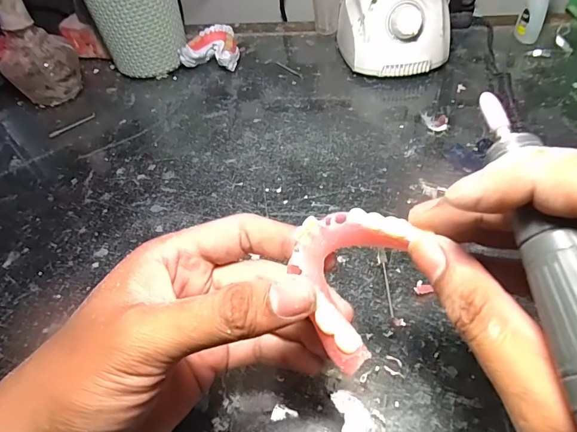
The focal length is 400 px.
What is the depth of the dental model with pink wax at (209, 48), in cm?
46.4
